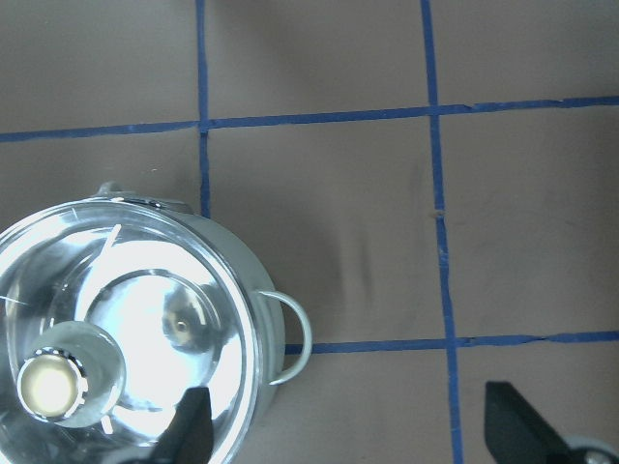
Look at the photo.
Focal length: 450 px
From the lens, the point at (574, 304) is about 45 centimeters away.
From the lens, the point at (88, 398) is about 28 centimeters away.
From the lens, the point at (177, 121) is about 48 centimeters away.
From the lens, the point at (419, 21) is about 47 centimeters away.
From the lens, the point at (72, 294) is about 41 centimeters away.
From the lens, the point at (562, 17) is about 46 centimeters away.
